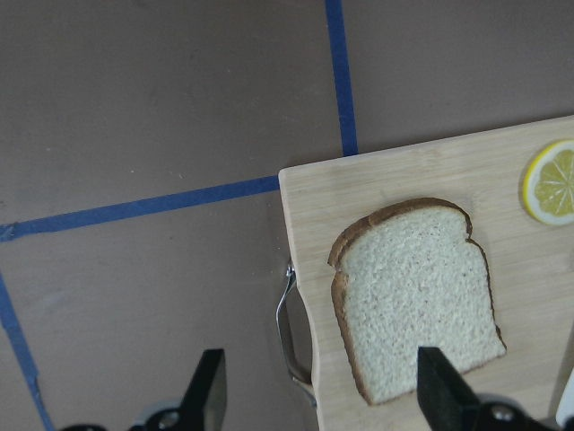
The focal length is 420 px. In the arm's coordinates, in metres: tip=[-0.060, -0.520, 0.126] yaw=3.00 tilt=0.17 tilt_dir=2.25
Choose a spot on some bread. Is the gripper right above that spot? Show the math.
Bread: at (411, 287)
Where the gripper would land: (282, 259)
Error right in the picture ≈ 0.082 m
Error up in the picture ≈ -0.017 m
Picture right, in the arm's axes = (cos(yaw), sin(yaw)) = (cos(3.00), sin(3.00)) = (-0.990, 0.141)
Picture up, in the arm's axes = (-sin(yaw), cos(yaw)) = (-0.141, -0.990)
Move = error right * picture right + error up * picture up = 0.082 * (-0.990, 0.141) + (-0.017) * (-0.141, -0.990) = (-0.079, 0.028) m
Goal = tip + move = (-0.060, -0.520) + (-0.079, 0.028) = (-0.139, -0.492) m
Distance to move = sqrt((-0.079)^2 + 0.028^2) = 0.084 m
Lined up (within 0.02 m)? 0.084 >= 0.02, so no
